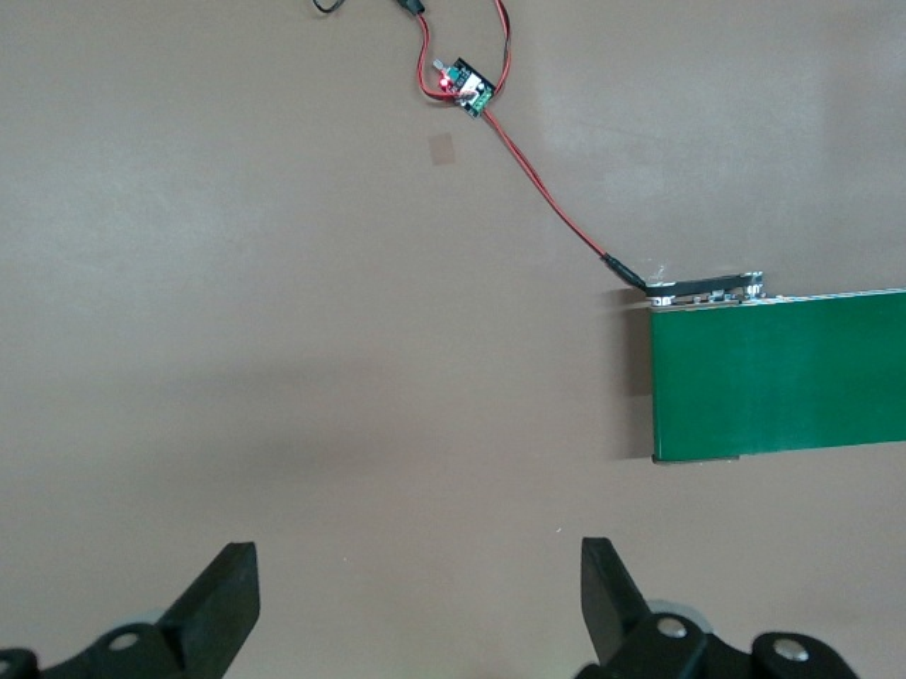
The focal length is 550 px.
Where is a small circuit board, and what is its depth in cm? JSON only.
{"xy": [457, 78], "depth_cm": 53.7}
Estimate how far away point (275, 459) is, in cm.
61.4
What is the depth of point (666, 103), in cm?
54.3
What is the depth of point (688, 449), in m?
0.533
